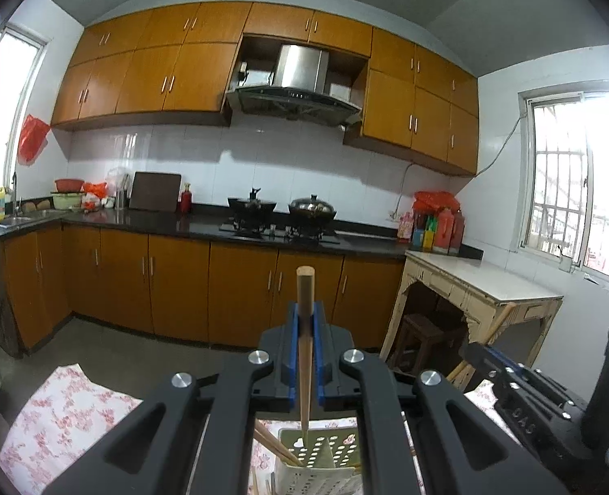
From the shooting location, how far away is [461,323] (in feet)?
4.130

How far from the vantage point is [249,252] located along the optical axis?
52.76 inches

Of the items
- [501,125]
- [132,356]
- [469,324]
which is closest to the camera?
[469,324]

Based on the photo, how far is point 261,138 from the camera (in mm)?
1738

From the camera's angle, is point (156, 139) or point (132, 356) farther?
point (156, 139)

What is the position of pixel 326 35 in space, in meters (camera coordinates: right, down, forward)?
(0.153, -1.485, 1.270)

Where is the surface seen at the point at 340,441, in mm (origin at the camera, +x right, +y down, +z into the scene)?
(48, 260, 258)

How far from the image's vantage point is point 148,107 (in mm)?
1210

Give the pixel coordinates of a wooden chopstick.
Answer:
[305,348]

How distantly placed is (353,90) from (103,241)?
2069 millimetres

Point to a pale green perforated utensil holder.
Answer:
[318, 474]

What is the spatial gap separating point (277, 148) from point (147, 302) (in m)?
1.417

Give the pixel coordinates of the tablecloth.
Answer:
(67, 409)

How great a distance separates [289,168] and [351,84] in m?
0.910

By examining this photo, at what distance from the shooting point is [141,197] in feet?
5.244

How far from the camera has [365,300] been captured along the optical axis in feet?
5.009

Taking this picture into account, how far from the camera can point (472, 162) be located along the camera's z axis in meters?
1.660

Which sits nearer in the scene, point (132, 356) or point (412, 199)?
point (132, 356)

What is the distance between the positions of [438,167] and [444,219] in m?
0.484

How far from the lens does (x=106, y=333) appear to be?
1237 mm
